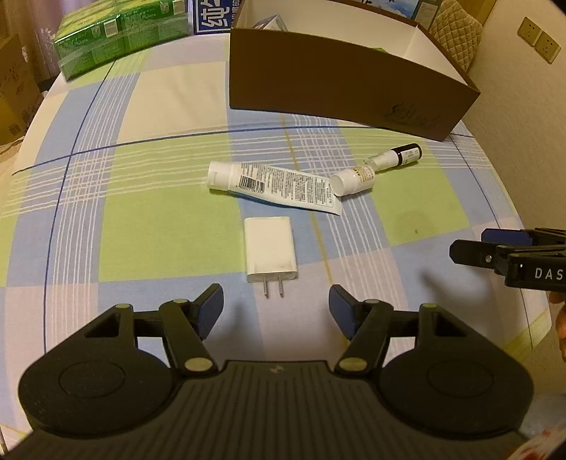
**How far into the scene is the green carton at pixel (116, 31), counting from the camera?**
30.9 cm

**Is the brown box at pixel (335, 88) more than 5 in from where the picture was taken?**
yes

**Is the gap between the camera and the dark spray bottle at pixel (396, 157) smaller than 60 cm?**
yes

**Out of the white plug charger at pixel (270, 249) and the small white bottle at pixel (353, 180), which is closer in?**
the white plug charger

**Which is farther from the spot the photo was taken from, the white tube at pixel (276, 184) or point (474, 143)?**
point (474, 143)

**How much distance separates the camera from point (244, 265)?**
23.6 cm

